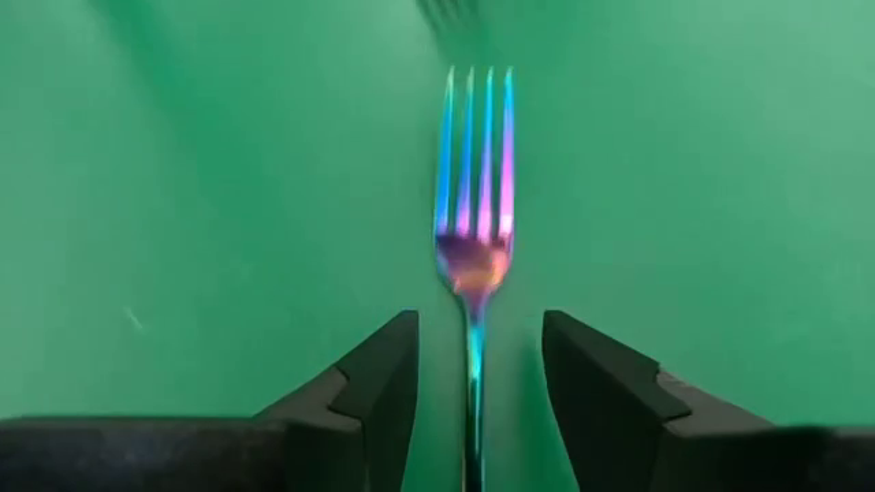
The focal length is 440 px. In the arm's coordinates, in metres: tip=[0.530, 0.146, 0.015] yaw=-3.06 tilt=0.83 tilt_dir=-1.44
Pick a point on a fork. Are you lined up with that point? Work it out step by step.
Fork: at (473, 234)
Where the gripper would land if lowered vertically: (483, 329)
Error right in the picture ≈ -0.002 m
Error up in the picture ≈ 0.026 m
Picture right, in the arm's axes = (cos(yaw), sin(yaw)) = (cos(-3.06), sin(-3.06)) = (-0.997, -0.082)
Picture up, in the arm's axes = (-sin(yaw), cos(yaw)) = (0.082, -0.997)
Move = error right × picture right + error up × picture up = -0.002 × (-0.997, -0.082) + 0.026 × (0.082, -0.997) = (0.004, -0.026) m
New position = tip + move = (0.530, 0.146) + (0.004, -0.026) = (0.534, 0.120) m
Length of the move = √(0.004² + (-0.026)²) = 0.026 m
Lined up (within 0.02 m)? 0.026 ≥ 0.02, so no
